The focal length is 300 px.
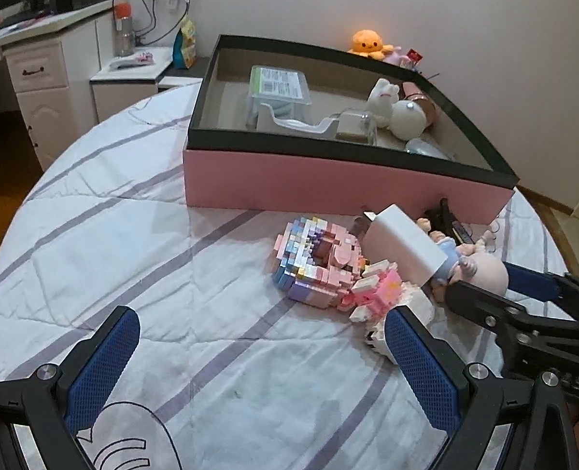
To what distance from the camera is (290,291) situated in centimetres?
15.6

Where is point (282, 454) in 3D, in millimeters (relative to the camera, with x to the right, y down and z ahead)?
(0, 99, 107)

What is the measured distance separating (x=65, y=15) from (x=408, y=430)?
129.1 centimetres

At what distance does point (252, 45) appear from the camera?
0.997ft

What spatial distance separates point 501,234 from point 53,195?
393mm

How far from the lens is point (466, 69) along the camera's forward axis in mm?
1197

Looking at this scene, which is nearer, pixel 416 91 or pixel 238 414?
pixel 238 414

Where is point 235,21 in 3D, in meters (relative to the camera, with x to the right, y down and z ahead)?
(-0.215, -0.947, 1.057)

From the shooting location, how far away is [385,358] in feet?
0.487

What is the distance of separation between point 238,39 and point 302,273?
11.73 inches

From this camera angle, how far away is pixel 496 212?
23.9 centimetres

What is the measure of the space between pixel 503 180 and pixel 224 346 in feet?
0.818

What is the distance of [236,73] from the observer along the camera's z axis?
0.324 meters

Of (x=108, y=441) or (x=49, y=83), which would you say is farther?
(x=49, y=83)

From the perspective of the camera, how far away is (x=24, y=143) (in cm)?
113.2

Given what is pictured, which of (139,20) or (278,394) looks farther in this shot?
(139,20)

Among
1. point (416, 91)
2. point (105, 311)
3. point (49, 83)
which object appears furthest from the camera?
point (49, 83)

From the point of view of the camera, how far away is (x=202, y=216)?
0.610 feet

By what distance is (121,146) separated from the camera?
8.34 inches

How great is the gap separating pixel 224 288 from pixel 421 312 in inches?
4.25

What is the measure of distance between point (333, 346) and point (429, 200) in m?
0.135

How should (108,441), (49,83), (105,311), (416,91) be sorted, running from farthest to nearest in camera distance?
(49,83) → (416,91) → (105,311) → (108,441)

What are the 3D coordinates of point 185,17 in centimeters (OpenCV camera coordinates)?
(-42.3, -93.4, 96.3)
